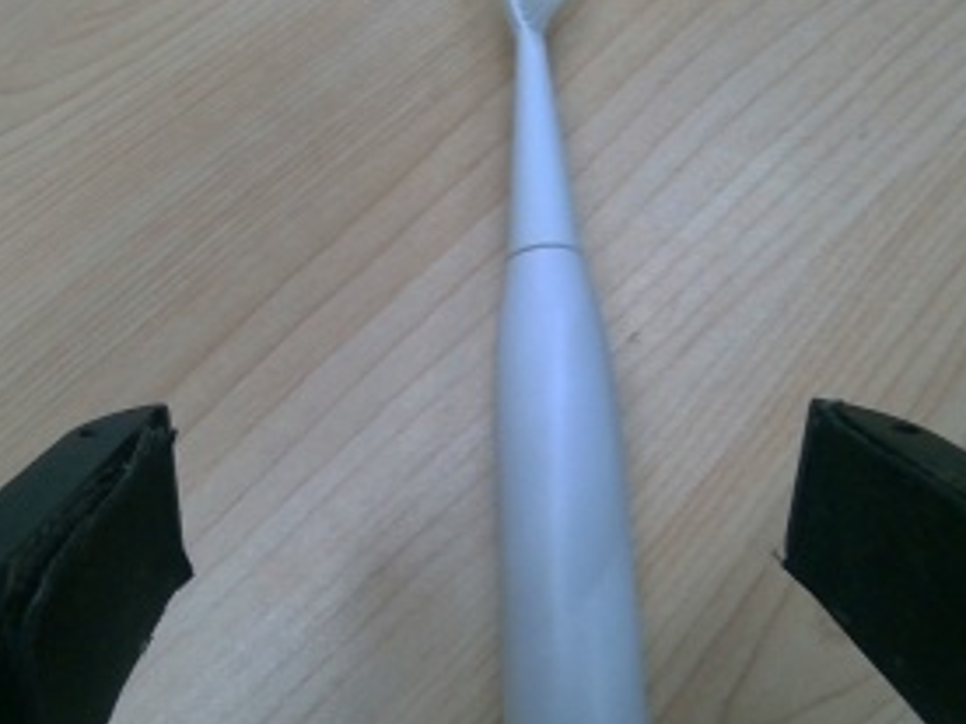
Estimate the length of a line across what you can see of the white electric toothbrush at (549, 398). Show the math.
True span ≈ 2.2 cm
Endpoints: (499, 400), (615, 397)
Span in the image = √((615 - 499)² + (400 - 397)²) = 116 px
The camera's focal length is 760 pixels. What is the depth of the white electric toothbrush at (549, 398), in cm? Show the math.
Distance from the camera = focal length · true span / span in the image = 760 · 2.2 / 116 = 14.4 cm
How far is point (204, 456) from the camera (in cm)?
17.1
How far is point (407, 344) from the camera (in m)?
0.171
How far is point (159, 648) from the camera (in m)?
0.161
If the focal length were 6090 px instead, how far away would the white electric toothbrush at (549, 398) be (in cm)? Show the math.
Distance from the camera = focal length · true span / span in the image = 6090 · 2.2 / 116 = 115.5 cm
